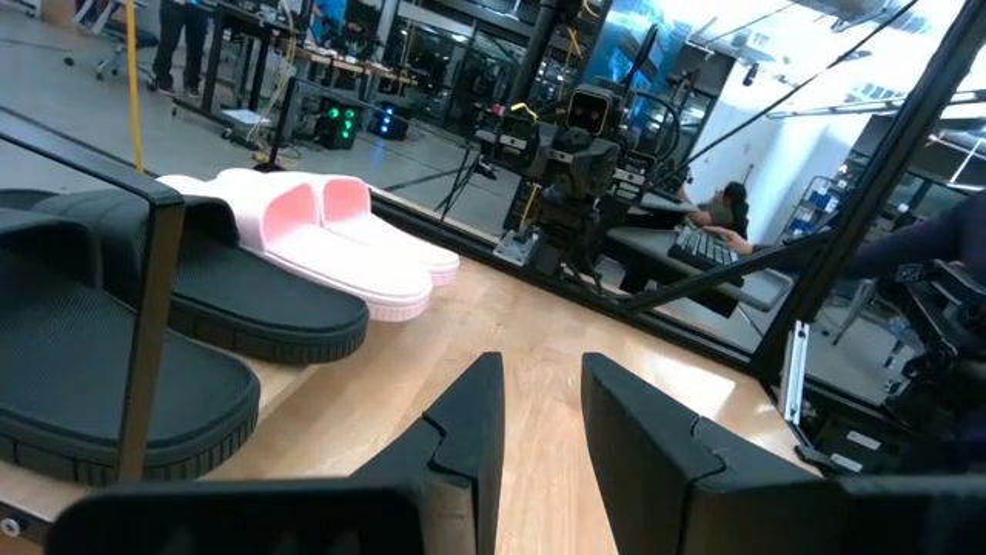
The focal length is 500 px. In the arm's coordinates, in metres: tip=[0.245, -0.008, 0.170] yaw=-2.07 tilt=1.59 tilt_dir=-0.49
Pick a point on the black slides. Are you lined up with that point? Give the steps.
Black slides: at (77, 363)
Going straight down, the gripper lands: below the image
Offset right in the image ≈ -0.160 m
Offset up in the image ≈ 0.093 m
Image right, in the arm's axes = (cos(yaw), sin(yaw)) = (cos(-2.07), sin(-2.07)) = (-0.479, -0.878)
Image up, in the arm's axes = (-sin(yaw), cos(yaw)) = (0.878, -0.479)
Move = offset right · image right + offset up · image up = -0.160 · (-0.479, -0.878) + 0.093 · (0.878, -0.479) = (0.158, 0.096) m
Goal = tip + move = (0.245, -0.008) + (0.158, 0.096) = (0.403, 0.088) m
Length of the move = √(0.158² + 0.096²) = 0.185 m
Lined up (within 0.02 m)? 0.185 ≥ 0.02, so no
